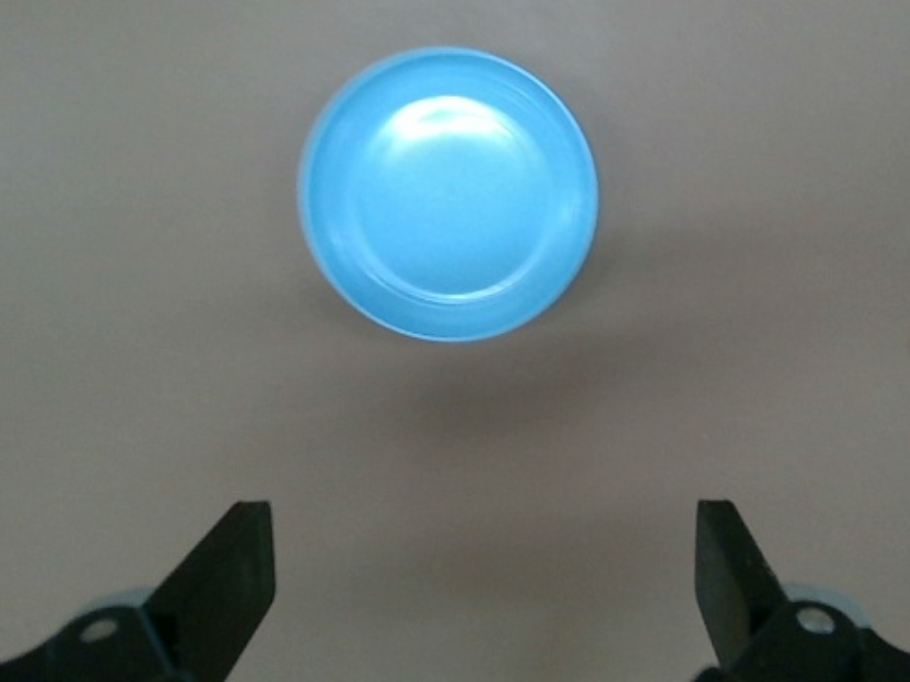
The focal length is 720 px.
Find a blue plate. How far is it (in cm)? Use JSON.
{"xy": [449, 173], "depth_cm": 49.6}
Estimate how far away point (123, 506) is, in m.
0.53
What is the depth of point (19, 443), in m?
0.52
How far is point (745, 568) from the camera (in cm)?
12.0
